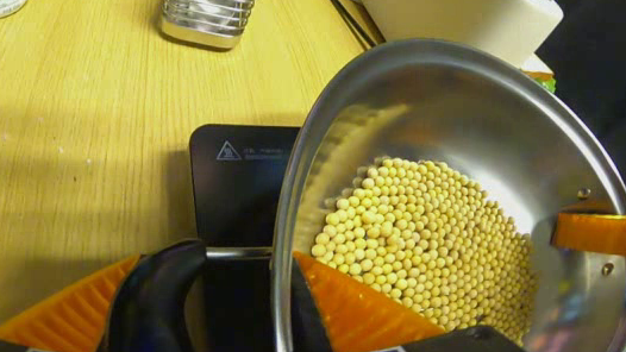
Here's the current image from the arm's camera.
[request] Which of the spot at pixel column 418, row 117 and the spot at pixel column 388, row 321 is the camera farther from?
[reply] the spot at pixel column 418, row 117
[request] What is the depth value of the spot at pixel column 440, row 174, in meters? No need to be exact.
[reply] about 0.25 metres
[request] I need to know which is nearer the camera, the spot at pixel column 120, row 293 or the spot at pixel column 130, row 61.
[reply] the spot at pixel column 120, row 293
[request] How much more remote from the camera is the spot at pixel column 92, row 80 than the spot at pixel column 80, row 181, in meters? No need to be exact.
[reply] about 0.04 metres
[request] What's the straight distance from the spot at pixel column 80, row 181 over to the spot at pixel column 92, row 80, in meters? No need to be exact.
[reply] about 0.10 metres
